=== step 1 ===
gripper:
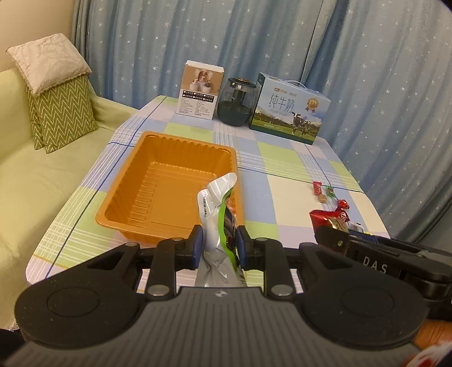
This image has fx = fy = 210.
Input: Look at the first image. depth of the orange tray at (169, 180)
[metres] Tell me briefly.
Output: Somewhere near 0.44 m.
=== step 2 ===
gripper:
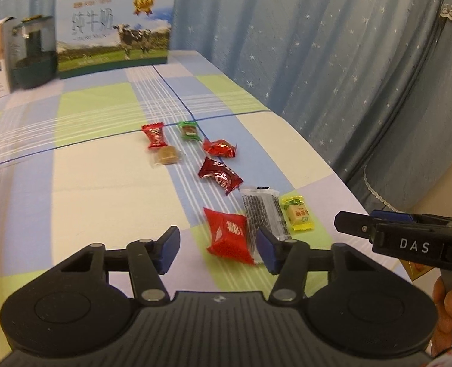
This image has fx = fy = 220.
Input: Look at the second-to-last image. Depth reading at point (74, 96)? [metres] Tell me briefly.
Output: Maybe 0.91 m.
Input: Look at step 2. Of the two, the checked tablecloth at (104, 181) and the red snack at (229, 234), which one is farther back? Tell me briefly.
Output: The more distant is the checked tablecloth.
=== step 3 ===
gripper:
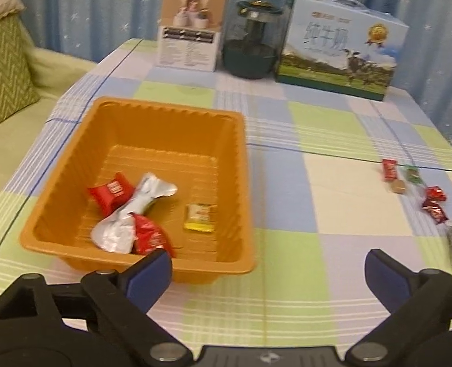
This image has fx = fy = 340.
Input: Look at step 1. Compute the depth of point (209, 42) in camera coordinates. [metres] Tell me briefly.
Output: Approximately 0.88 m.
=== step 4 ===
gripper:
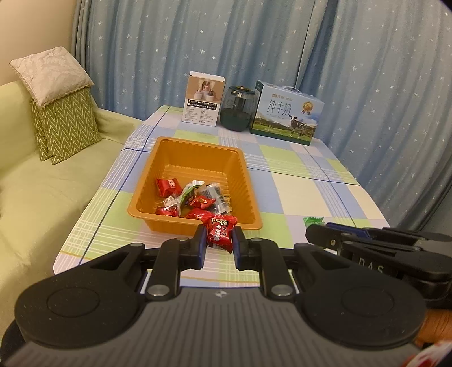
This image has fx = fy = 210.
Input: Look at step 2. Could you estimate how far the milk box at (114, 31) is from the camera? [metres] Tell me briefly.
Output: The milk box at (114, 31) sits about 0.37 m away.
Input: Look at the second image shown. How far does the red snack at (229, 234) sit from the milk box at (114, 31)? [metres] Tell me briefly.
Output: Somewhere around 0.49 m.
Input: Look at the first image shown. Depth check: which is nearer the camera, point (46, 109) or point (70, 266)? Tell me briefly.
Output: Should be point (70, 266).
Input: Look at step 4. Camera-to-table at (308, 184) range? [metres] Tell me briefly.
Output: It's about 0.60 m away.
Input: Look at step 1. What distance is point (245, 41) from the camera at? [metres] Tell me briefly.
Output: Approximately 0.83 m.
